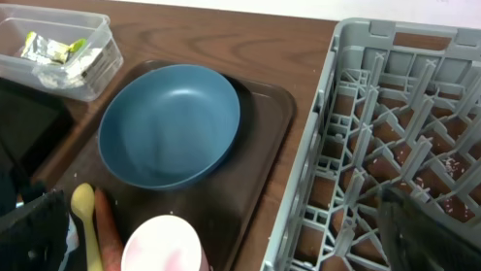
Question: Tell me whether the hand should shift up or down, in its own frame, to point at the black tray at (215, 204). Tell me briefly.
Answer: It's down in the gripper's frame.

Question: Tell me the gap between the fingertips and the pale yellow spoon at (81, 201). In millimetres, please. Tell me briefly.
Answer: I estimate 390 millimeters.

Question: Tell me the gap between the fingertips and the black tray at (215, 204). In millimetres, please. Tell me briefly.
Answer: I estimate 314 millimeters.

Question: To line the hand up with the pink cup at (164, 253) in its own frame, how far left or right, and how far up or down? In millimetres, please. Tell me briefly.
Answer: You'd move 49 millimeters left and 176 millimeters down.

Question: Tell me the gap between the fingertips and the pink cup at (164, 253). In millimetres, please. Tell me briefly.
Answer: I estimate 226 millimeters.

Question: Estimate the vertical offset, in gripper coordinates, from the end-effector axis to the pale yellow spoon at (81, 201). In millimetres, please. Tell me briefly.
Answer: It's 229 millimeters down in the gripper's frame.

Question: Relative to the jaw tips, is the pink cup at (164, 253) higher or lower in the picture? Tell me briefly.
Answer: In the picture, the pink cup at (164, 253) appears lower than the jaw tips.

